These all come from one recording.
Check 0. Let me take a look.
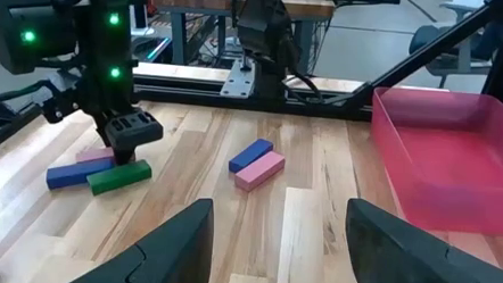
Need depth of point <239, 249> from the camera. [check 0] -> 373 mm.
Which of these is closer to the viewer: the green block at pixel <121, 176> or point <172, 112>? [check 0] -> The green block at pixel <121, 176>.
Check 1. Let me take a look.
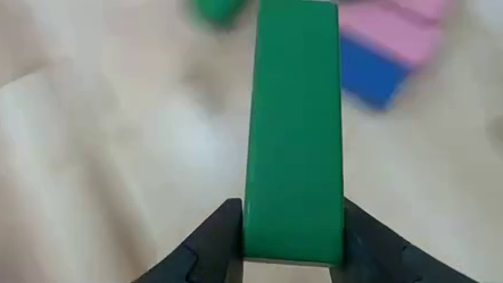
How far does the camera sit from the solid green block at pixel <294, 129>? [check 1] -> 92 mm.
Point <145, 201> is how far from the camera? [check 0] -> 430 mm.
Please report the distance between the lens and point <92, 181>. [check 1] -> 188 mm.
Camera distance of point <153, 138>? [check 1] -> 194 mm.
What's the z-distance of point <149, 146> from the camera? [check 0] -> 535 mm.
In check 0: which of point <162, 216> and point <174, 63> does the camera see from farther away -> Point <174, 63>.
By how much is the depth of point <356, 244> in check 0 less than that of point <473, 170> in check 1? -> 92 mm.
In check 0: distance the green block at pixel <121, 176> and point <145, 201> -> 46 mm.
